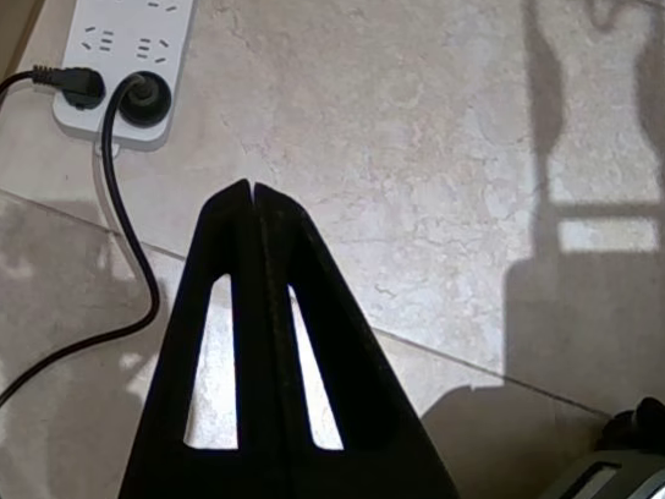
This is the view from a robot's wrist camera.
[INFO] the surface at x=553, y=340 depth from viewpoint: 65 centimeters
[INFO] camera range to the surface at x=439, y=144: 65 centimeters
[INFO] the surface at x=437, y=93 to the surface at x=6, y=296 depth separation: 9 centimeters
